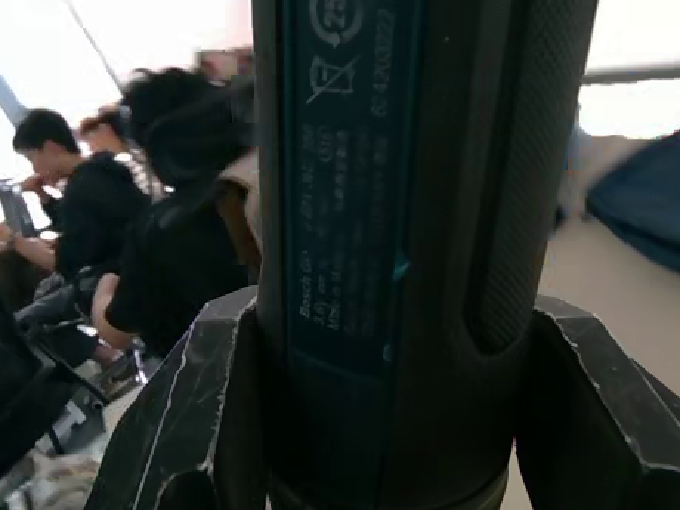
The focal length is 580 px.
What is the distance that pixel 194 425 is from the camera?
6.1cm

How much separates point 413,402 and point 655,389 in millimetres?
27

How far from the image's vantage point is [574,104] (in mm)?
60

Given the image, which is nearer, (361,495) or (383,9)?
(383,9)

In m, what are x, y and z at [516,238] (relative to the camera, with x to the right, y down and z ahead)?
(0.019, -0.002, 0.061)

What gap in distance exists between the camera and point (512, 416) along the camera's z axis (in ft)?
0.25

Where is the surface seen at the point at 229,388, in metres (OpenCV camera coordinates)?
(-0.012, 0.015, 0.065)

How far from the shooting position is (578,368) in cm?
6.7

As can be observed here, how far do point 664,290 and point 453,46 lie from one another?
54.4 centimetres

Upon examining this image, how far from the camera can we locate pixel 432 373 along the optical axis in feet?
0.21

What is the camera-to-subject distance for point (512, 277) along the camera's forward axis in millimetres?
63

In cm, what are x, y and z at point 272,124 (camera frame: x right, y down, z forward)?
(-0.7, -1.4, 6.2)

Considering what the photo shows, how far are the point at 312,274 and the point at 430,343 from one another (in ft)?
0.05

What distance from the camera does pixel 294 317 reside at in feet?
0.22

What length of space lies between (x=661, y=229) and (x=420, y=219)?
1.860ft

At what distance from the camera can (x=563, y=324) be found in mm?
74

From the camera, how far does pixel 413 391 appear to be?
0.07 m

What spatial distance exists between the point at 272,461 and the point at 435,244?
0.134 feet

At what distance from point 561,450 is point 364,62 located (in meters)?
0.05
